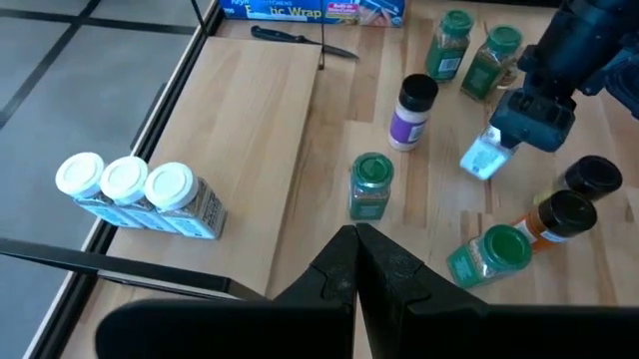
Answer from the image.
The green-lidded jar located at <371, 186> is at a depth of 0.337 m.
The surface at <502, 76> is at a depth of 0.480 m.
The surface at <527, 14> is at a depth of 0.612 m.
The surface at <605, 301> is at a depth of 0.376 m.
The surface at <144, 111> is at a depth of 1.578 m.
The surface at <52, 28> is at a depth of 1.894 m.
